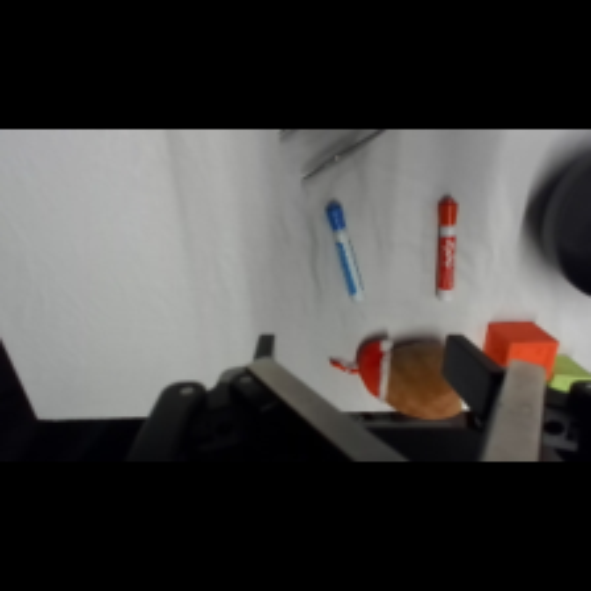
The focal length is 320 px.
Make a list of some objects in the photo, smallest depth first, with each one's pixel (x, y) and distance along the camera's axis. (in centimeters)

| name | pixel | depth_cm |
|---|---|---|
| metal tweezers | [339, 156] | 35.3 |
| black round object | [568, 207] | 36.0 |
| red marker | [447, 209] | 36.2 |
| blue marker | [336, 217] | 36.8 |
| orange cube | [507, 341] | 38.7 |
| brown plush toy | [407, 378] | 39.1 |
| green block | [568, 370] | 41.1 |

